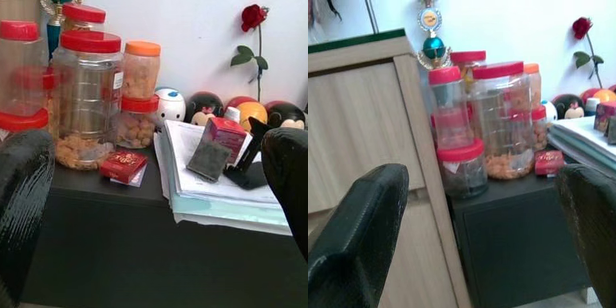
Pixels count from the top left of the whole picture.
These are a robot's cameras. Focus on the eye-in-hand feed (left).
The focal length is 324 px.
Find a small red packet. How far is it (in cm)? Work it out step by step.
Location: (124, 166)
Opposite edges: (107, 159), (138, 170)
Size in the image = sqrt((138 - 107)^2 + (170 - 159)^2) = 33 px
Physical size ≈ 6.4 cm
Distance from the camera = focal length * physical size / size in the image = 324 * 6.4 / 33 = 62.8 cm
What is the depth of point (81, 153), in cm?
63.7
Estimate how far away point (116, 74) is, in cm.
59.2
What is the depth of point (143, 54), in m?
0.67
